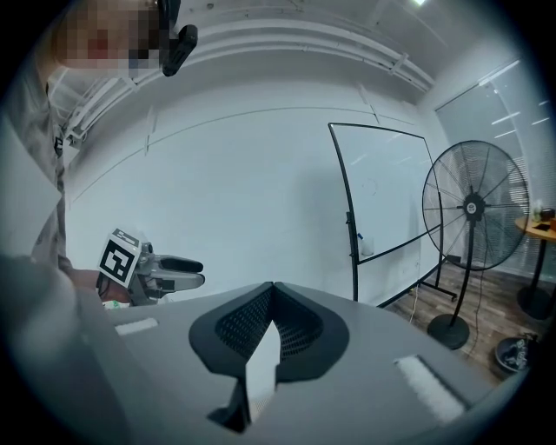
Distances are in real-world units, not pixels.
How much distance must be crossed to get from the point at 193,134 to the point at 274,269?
53.65 inches

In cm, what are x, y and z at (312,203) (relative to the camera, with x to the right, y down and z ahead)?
(27.7, -12.8, 97.9)

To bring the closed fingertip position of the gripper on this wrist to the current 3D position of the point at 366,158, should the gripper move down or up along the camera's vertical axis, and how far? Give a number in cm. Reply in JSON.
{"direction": "up", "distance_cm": 44.5}

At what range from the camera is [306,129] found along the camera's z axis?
98.1 centimetres

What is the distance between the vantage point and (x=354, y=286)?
0.690m

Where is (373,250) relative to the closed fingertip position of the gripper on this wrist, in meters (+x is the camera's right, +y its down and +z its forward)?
(0.554, 0.117, 0.526)

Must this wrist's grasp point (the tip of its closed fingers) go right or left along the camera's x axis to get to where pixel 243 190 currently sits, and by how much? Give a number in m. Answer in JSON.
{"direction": "left", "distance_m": 0.236}

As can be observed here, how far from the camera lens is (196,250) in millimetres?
939

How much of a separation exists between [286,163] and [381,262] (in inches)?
48.45

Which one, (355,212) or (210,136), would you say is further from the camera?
(210,136)

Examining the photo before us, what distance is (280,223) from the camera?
969mm

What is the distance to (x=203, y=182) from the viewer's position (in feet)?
3.096

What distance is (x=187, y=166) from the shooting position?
3.076 ft

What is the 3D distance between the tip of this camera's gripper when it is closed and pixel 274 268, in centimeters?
91.4

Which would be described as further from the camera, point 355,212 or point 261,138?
point 261,138

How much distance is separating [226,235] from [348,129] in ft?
3.700

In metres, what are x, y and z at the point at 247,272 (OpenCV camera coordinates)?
(-0.221, 0.398, 0.956)

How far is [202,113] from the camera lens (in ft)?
3.097

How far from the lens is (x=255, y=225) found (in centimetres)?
96.1

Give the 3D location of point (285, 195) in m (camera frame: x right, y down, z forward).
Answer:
(0.070, -0.191, 0.971)

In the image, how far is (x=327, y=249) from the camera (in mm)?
982

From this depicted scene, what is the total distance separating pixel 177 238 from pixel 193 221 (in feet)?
0.697

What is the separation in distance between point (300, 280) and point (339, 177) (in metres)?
0.885

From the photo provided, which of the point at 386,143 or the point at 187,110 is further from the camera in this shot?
the point at 187,110

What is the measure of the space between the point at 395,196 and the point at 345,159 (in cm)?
45.1
